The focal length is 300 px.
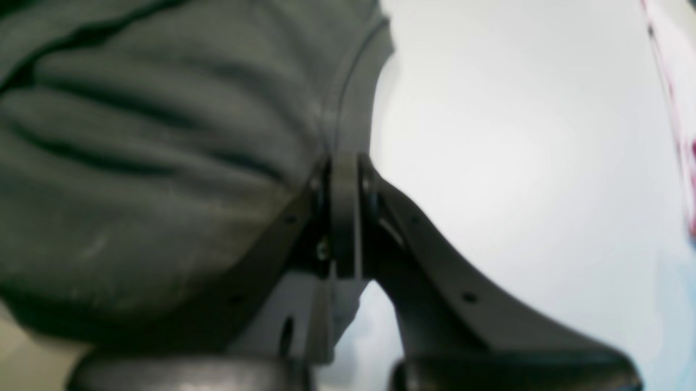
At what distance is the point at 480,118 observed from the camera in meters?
0.221

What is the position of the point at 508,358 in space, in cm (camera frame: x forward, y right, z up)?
(3.8, 2.1, -2.1)

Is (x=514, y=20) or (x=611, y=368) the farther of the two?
(x=514, y=20)

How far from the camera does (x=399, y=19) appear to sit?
0.709ft

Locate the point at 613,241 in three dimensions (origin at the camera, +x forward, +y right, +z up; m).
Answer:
(0.237, 0.213, -0.037)

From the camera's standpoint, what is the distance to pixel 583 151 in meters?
0.250

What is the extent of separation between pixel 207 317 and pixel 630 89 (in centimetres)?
41.3

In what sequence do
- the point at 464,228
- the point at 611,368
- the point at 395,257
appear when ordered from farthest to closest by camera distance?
the point at 464,228
the point at 395,257
the point at 611,368

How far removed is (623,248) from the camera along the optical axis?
238mm

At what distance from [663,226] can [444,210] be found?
0.228m

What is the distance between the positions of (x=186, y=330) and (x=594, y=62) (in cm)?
38.8

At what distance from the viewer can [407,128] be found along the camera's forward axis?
197 millimetres

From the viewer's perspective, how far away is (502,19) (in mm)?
255

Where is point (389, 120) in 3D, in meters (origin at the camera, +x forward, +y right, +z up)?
(0.194, 0.027, 0.049)

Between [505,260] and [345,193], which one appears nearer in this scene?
[345,193]

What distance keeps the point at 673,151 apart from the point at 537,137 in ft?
0.610

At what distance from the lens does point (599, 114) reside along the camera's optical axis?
0.885 feet

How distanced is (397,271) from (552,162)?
0.723 ft

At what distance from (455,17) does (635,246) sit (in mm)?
239

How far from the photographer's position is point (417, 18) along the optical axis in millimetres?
223

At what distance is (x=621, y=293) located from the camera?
22.7cm

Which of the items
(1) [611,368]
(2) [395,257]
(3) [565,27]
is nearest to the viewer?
(1) [611,368]
